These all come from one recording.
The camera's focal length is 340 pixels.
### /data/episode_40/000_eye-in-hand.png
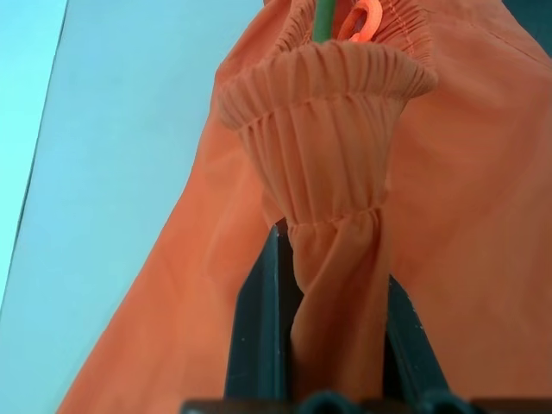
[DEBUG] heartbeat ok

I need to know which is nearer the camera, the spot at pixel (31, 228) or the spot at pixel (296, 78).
The spot at pixel (296, 78)
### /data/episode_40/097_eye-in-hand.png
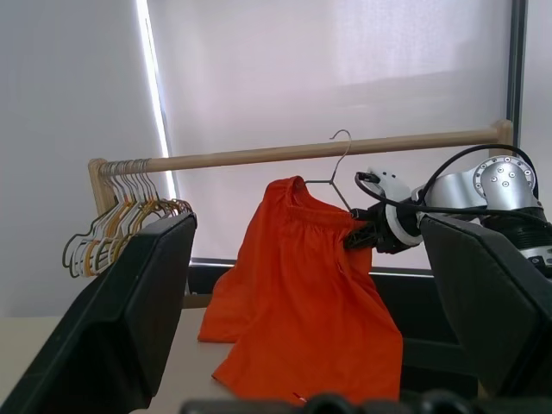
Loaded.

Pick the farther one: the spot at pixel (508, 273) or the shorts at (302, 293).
The shorts at (302, 293)
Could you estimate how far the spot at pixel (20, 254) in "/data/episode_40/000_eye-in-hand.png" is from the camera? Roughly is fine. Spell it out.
Twenty-nine centimetres
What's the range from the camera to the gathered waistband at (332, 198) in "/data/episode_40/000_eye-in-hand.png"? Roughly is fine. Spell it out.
Six centimetres
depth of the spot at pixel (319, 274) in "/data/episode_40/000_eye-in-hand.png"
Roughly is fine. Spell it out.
Six centimetres
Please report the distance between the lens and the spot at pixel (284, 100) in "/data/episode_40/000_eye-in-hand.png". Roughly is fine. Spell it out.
Six centimetres
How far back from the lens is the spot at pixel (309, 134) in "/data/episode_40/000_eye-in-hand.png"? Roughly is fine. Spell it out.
Six centimetres
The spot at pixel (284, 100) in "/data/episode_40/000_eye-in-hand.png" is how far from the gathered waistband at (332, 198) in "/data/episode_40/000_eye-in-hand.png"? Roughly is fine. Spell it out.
Two centimetres
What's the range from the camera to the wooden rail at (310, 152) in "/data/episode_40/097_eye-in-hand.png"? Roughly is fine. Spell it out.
Sixty-six centimetres
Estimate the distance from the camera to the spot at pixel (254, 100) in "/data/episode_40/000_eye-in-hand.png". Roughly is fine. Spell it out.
Six centimetres
